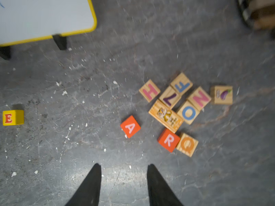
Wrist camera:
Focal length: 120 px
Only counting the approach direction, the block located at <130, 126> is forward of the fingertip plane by 11.5 cm.
